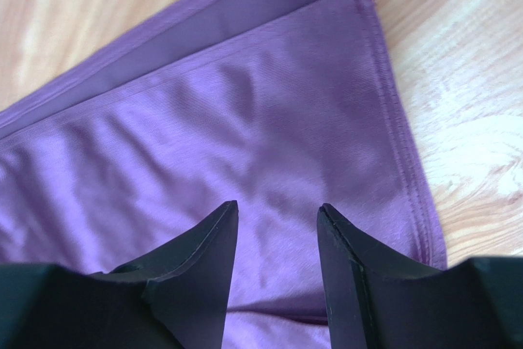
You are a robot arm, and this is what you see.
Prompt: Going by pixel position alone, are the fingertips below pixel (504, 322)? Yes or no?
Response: no

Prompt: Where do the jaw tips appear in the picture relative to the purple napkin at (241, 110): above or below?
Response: below

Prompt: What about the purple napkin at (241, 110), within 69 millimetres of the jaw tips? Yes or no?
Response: yes

